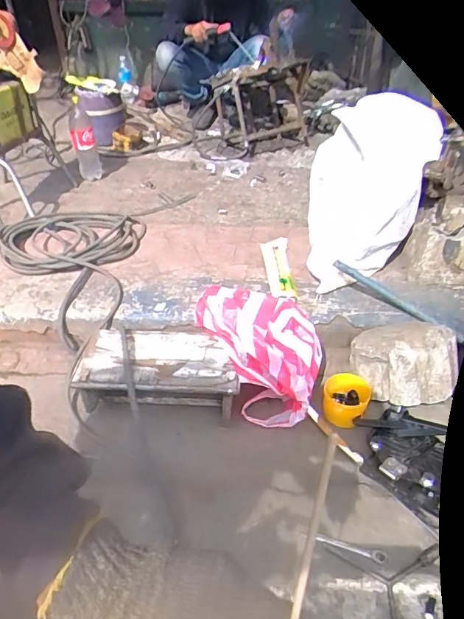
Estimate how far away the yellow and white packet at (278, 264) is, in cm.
147.0
